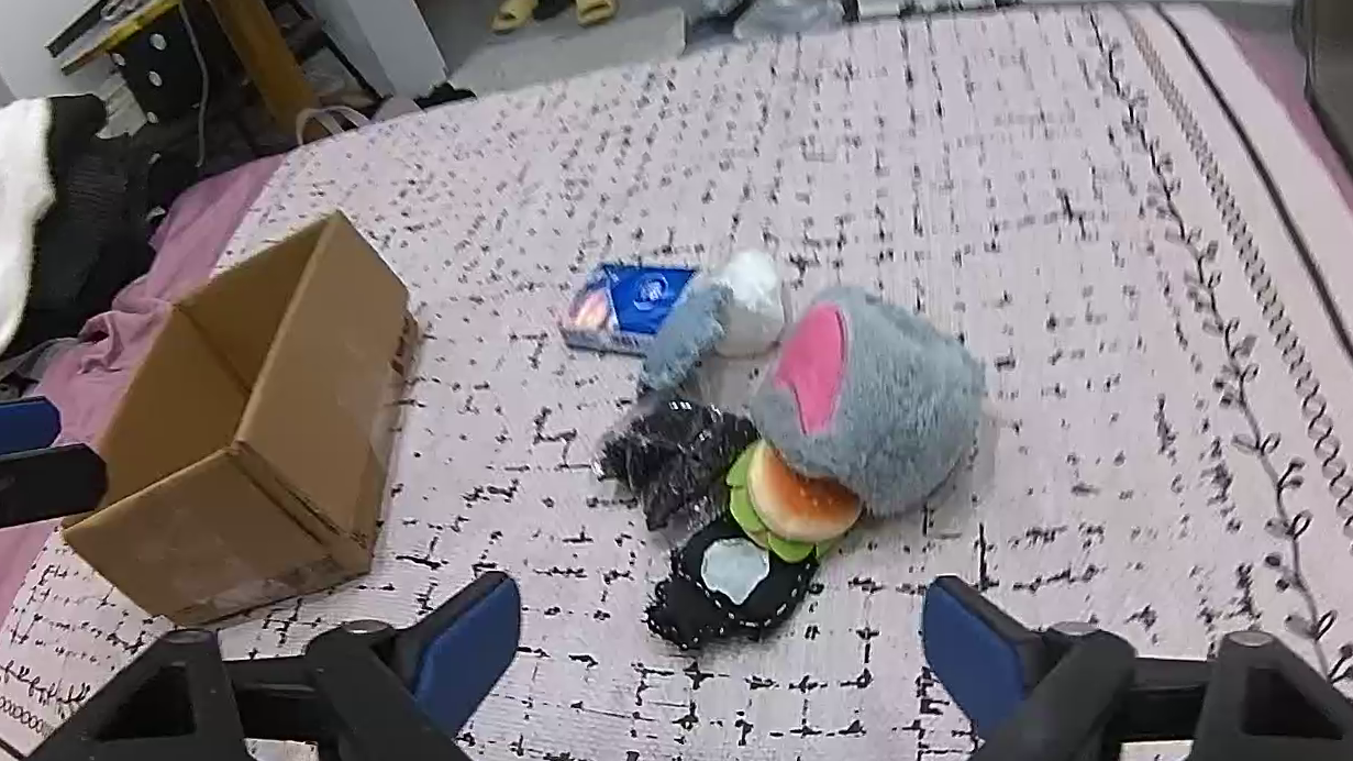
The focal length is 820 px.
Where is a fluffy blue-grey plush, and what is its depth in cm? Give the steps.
Position in the image: (687, 335)
Edge pixels: (650, 390), (721, 286)
Size in pixels = sqrt((721 - 650)^2 + (390 - 286)^2) = 126 px
Real size: about 6.3 cm
Depth = focal length * real size / size in pixels = 820 * 6.3 / 126 = 41.0 cm
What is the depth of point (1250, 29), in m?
1.309
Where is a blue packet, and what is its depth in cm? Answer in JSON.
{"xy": [620, 306], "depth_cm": 44.7}
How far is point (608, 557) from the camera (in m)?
0.355
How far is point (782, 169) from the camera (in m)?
0.530
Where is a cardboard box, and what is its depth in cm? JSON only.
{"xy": [247, 440], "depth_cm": 30.5}
